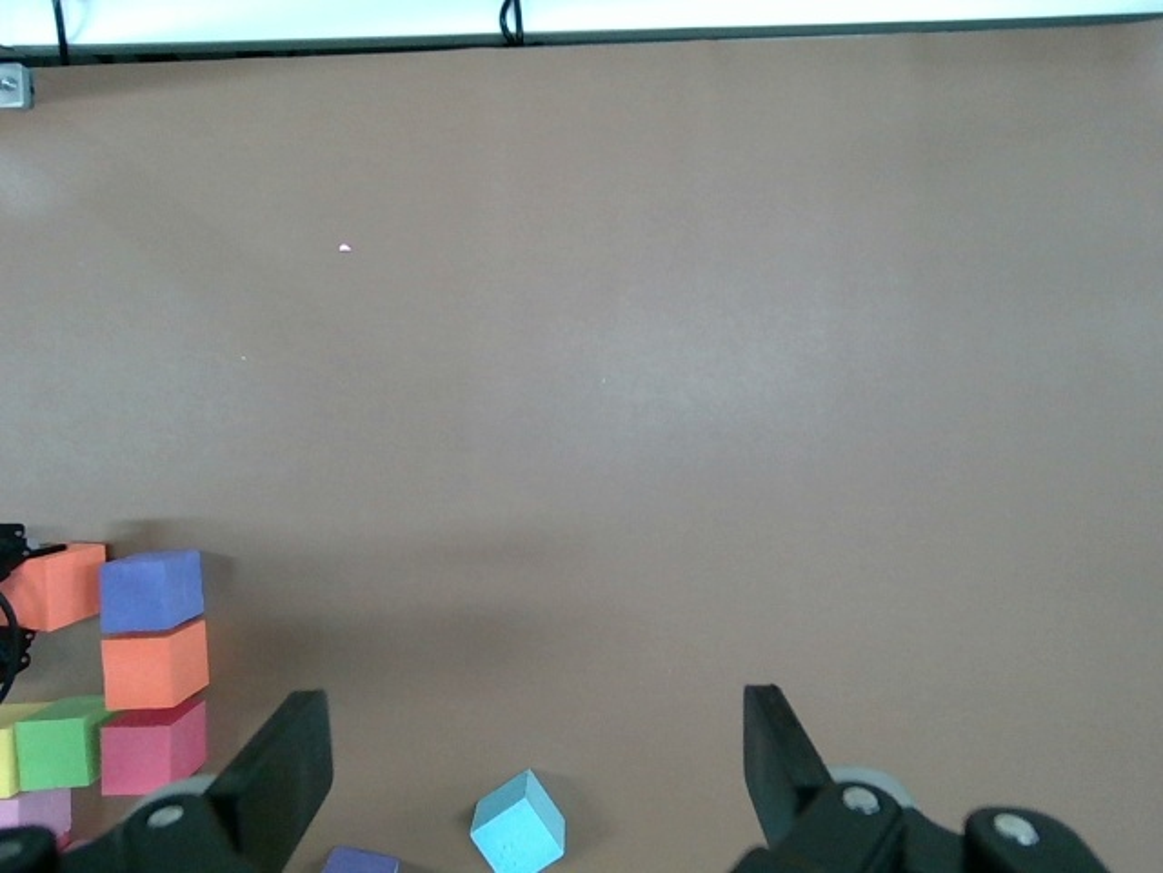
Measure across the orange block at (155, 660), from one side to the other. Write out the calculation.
Actual size ≈ 6.4 cm
Opposite edges: (153, 633), (159, 708)
Size in pixels = √((159 − 153)² + (708 − 633)²) = 75 px
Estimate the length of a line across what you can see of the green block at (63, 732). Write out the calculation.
Actual size ≈ 7.8 cm
Opposite edges: (61, 700), (68, 787)
Size in pixels = √((68 − 61)² + (787 − 700)²) = 87 px
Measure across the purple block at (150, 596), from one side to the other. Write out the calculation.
Actual size ≈ 6.7 cm
Opposite edges: (149, 554), (152, 632)
Size in pixels = √((152 − 149)² + (632 − 554)²) = 78 px
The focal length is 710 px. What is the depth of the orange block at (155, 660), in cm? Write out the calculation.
Distance = focal length × actual size ÷ size in pixels = 710 × 6.4 ÷ 75 = 60.6 cm
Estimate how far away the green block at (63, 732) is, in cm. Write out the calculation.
Distance = focal length × actual size ÷ size in pixels = 710 × 7.8 ÷ 87 = 63.7 cm
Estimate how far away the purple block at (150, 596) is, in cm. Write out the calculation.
Distance = focal length × actual size ÷ size in pixels = 710 × 6.7 ÷ 78 = 61.0 cm
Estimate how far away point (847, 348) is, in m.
0.66
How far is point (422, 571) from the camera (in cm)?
66.2
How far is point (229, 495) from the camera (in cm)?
66.2
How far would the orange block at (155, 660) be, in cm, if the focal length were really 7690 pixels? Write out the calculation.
Distance = focal length × actual size ÷ size in pixels = 7690 × 6.4 ÷ 75 = 656.2 cm
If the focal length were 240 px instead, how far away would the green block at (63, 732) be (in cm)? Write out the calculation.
Distance = focal length × actual size ÷ size in pixels = 240 × 7.8 ÷ 87 = 21.5 cm
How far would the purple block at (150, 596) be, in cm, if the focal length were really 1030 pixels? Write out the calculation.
Distance = focal length × actual size ÷ size in pixels = 1030 × 6.7 ÷ 78 = 88.5 cm
